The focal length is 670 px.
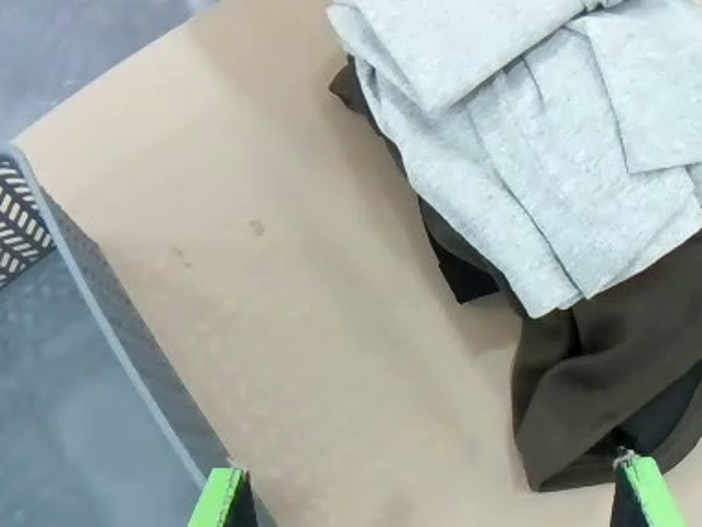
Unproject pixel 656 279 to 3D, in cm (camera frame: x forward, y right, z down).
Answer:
(32.4, 16.0, 0.8)

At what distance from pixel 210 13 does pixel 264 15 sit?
0.151ft

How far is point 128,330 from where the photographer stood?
357mm

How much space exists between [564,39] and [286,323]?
0.248 m

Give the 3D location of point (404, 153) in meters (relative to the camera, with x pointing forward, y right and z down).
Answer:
(0.354, 0.028, -0.059)

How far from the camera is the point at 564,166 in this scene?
12.17 inches

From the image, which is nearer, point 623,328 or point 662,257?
point 662,257

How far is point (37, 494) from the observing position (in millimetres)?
410

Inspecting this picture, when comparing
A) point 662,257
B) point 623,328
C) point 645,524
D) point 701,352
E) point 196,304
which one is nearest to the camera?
point 645,524

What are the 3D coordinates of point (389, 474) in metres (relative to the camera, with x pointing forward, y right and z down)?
(0.407, 0.023, 0.133)

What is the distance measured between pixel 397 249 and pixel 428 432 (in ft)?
0.404

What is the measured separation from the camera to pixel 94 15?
5.228 feet

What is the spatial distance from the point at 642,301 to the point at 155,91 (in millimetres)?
382

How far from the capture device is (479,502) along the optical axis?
15.67 inches

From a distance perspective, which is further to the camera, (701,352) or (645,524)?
(701,352)

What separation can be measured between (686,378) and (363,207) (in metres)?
0.243

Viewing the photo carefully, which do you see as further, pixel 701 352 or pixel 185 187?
pixel 185 187

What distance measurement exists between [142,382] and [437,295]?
209mm

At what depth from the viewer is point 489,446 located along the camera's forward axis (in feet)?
1.338

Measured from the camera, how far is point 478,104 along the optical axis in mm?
333

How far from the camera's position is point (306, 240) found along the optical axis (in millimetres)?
453

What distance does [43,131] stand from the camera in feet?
1.614

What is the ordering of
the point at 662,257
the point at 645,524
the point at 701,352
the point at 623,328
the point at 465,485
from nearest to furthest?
the point at 645,524 → the point at 662,257 → the point at 623,328 → the point at 701,352 → the point at 465,485
